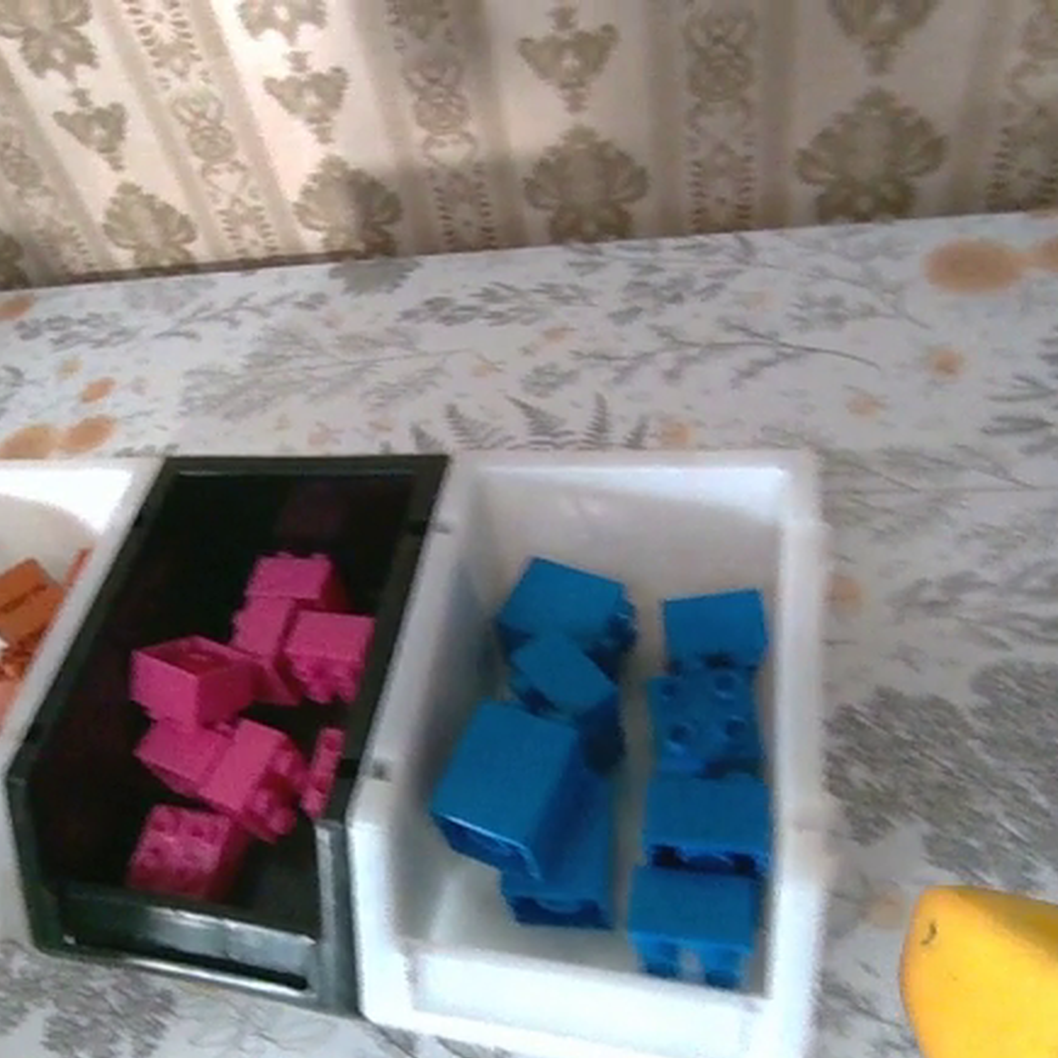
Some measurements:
Wiping the photo from its right edge toward its left edge, which gets reached sooner, the pink brick at (195, 679) or the blue brick at (701, 913)?
The blue brick.
Drag the pink brick at (195, 679) horizontally toward the nearest side edge of the frame. Which of its sides is at the front, left or right?
Left.
Cropping slivers off the image's lower edge, which object is lost sooner, the pink brick at (195, 679) or the blue brick at (701, 913)?
The blue brick.
Once the picture is rotated 180 degrees, which would have the smaller top-origin y pixel value, the blue brick at (701, 913) or the pink brick at (195, 679)?
The blue brick.
